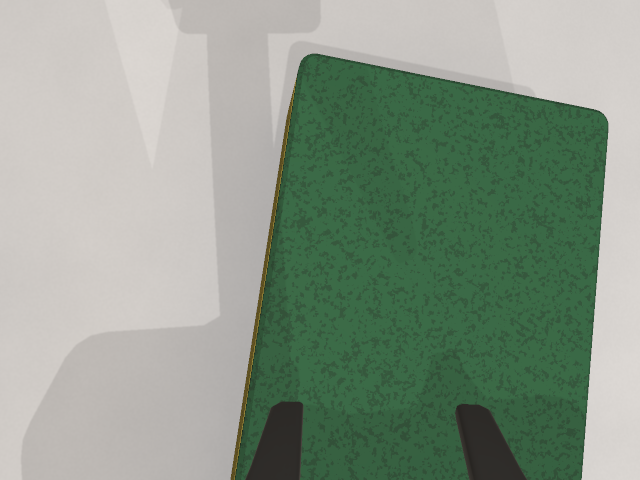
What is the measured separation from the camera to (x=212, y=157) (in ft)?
0.474

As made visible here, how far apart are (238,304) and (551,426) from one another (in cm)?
7.7

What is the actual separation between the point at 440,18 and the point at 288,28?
4.4 centimetres

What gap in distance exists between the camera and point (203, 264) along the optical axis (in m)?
0.141

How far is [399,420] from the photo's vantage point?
0.109 meters

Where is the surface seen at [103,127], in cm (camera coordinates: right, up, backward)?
(-5.5, 2.9, -14.1)

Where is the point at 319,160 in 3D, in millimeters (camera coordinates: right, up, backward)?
(0, 16, -112)

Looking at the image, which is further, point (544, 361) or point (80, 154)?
point (80, 154)

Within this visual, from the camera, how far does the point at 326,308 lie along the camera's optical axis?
0.359ft

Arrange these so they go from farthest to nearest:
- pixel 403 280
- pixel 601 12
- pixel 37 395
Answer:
1. pixel 601 12
2. pixel 37 395
3. pixel 403 280

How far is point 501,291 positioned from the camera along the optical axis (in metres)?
0.115

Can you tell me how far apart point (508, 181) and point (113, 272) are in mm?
96

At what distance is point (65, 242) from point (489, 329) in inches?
4.02

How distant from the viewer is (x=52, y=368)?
5.25 inches

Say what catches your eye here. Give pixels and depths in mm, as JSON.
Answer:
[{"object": "sponge", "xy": [427, 275], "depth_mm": 113}]

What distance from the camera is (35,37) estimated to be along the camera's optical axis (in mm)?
141

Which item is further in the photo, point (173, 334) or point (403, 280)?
point (173, 334)

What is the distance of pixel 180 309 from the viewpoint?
13.9 centimetres
